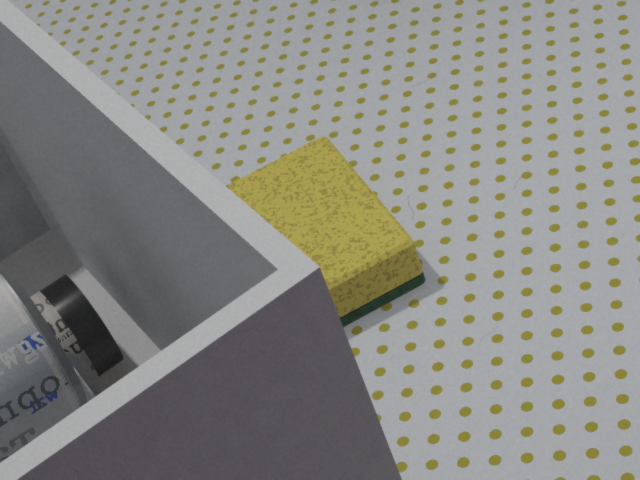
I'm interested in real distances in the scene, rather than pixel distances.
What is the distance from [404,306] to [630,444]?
0.14m

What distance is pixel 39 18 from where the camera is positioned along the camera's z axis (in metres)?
0.94

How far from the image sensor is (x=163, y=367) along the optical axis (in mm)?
353

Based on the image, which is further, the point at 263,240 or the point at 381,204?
the point at 381,204

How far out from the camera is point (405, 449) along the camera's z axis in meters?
0.59

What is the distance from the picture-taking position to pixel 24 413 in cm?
50.3

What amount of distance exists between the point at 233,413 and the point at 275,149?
0.41 m

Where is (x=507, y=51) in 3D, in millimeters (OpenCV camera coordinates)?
(108, -109, 774)

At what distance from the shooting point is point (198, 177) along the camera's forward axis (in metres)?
0.41

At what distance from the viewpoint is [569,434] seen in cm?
57.3

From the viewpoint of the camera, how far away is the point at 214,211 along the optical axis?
1.289 feet

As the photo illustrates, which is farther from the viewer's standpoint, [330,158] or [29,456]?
[330,158]

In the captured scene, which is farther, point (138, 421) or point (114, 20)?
point (114, 20)

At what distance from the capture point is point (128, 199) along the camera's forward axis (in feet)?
1.64

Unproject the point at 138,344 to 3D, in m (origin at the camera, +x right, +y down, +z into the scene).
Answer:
(-0.092, 0.053, 0.679)

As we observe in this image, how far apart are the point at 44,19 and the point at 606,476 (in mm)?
559

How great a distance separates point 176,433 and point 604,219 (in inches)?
13.78
